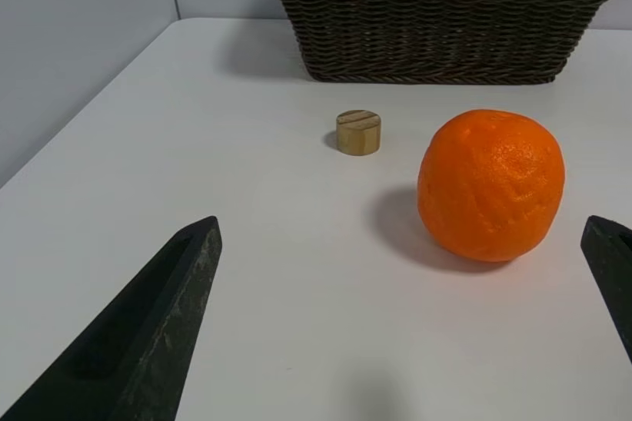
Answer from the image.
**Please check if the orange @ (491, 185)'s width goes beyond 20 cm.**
no

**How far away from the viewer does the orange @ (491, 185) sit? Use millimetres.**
It's 228 mm away.

